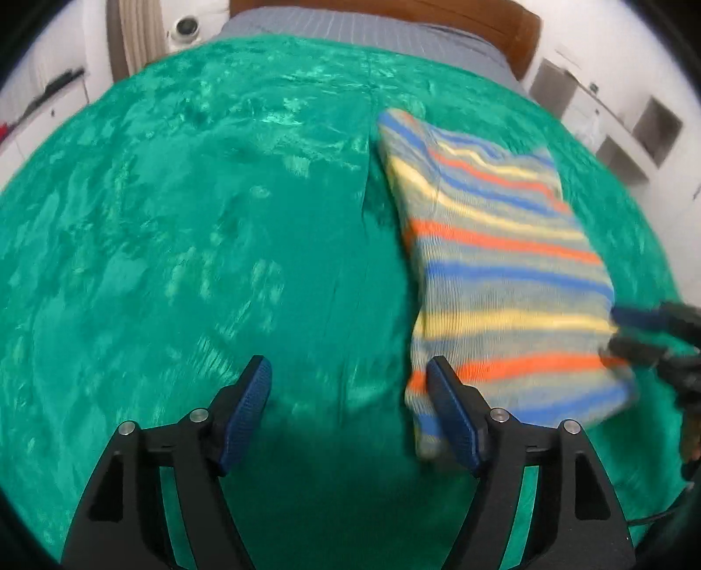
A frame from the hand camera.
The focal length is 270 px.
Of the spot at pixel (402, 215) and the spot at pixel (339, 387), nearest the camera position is the spot at pixel (339, 387).
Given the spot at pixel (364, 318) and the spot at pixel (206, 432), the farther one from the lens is the spot at pixel (364, 318).
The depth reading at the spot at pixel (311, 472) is 0.090m.
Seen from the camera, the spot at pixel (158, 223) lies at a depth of 0.140m.
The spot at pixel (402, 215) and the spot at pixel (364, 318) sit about 0.068m from each other.
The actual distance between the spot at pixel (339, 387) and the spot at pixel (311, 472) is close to 0.039m.
